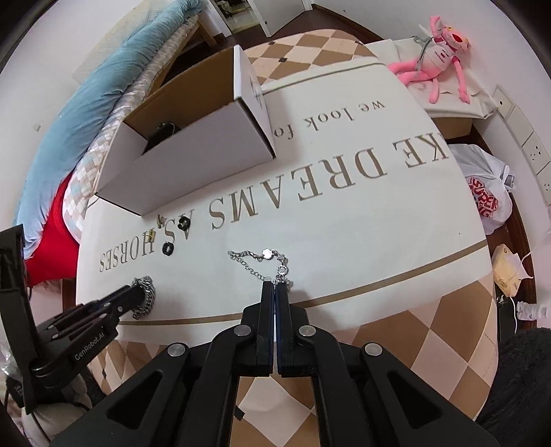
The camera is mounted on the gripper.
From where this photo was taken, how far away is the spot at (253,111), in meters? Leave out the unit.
0.131
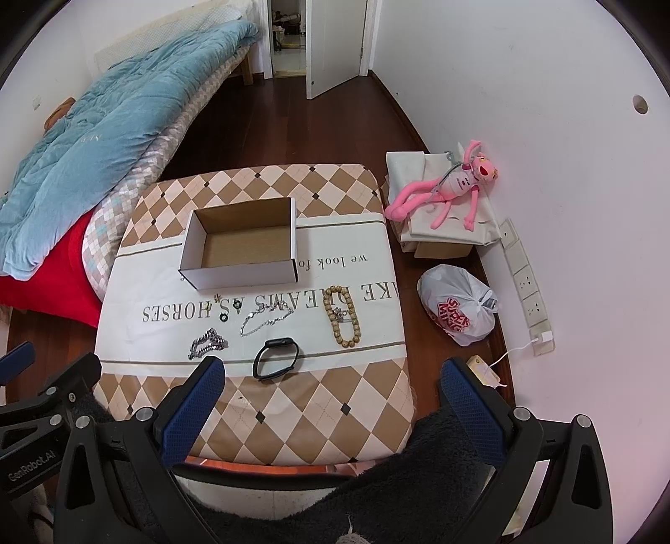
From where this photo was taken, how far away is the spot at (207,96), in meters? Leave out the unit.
0.839
